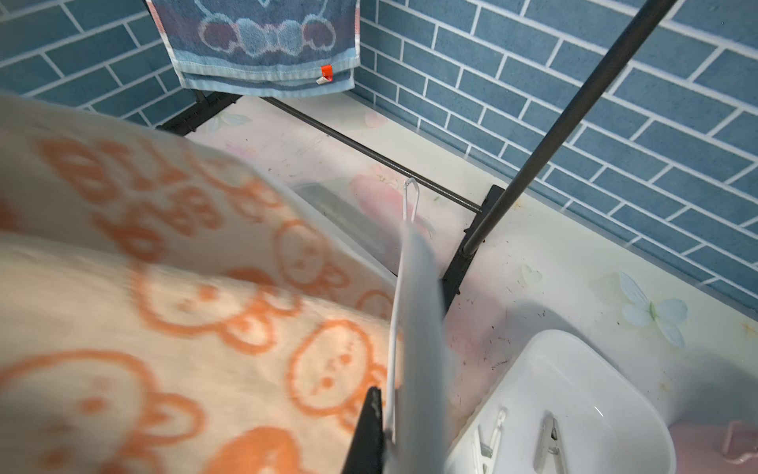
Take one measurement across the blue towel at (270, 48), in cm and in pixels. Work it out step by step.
Physical size ≈ 23.7 cm
Edges: (167, 48), (359, 48)
Size in pixels = 359 − 167 = 192 px
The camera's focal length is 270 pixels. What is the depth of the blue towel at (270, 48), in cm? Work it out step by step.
Depth = focal length × physical size ÷ size in pixels = 270 × 23.7 ÷ 192 = 33.3 cm
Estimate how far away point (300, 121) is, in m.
0.56
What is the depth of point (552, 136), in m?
0.23
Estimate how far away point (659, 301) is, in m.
0.43
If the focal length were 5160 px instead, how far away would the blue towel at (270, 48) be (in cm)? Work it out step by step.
Depth = focal length × physical size ÷ size in pixels = 5160 × 23.7 ÷ 192 = 636.9 cm
